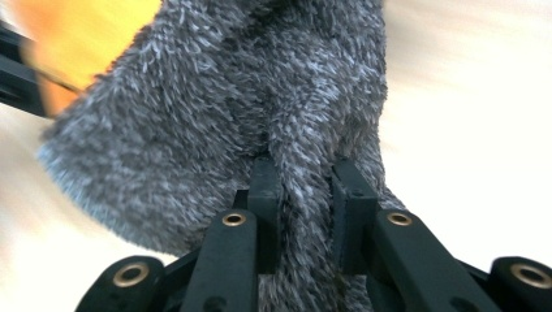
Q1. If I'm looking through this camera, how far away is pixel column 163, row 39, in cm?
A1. 8.8 cm

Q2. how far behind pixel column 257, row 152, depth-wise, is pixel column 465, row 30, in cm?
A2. 15.0 cm

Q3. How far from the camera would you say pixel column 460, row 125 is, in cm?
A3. 20.2 cm

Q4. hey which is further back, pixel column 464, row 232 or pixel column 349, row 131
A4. Pixel column 464, row 232

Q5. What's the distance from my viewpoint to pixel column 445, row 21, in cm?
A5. 26.3 cm

